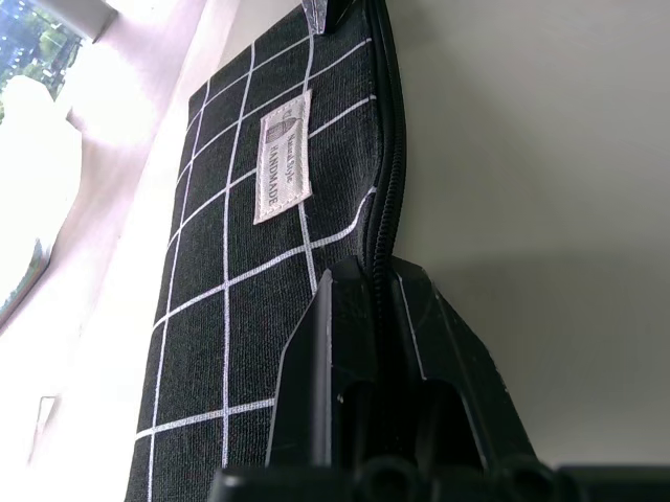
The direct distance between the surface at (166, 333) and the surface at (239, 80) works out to 118 millimetres.
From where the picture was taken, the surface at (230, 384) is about 111 millimetres away.
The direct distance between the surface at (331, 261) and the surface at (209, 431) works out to 56 millimetres.
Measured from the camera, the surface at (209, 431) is 109 millimetres away.
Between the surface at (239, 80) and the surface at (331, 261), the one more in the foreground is the surface at (331, 261).
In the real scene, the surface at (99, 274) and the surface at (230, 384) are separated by 190 millimetres, point to point.
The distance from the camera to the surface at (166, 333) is 142 millimetres.
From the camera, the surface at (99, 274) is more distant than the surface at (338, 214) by 144 millimetres.
